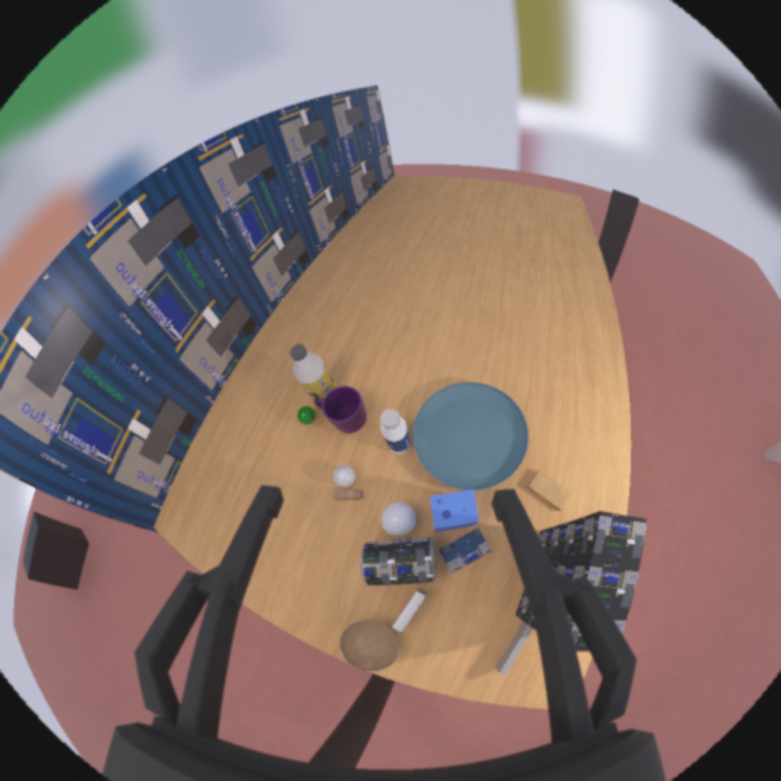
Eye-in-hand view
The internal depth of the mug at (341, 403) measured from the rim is 2.4 in.
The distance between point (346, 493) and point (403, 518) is 4.9 in.
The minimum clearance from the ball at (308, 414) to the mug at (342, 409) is 0.4 in.
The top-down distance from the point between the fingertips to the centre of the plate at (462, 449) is 8.0 in.
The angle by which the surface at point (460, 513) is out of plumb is 89 degrees.
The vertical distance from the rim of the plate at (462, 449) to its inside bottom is 0.7 in.
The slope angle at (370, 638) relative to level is 0 degrees.
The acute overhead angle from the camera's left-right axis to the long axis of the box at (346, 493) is 1 degree.
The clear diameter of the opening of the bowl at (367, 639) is 3.8 in.
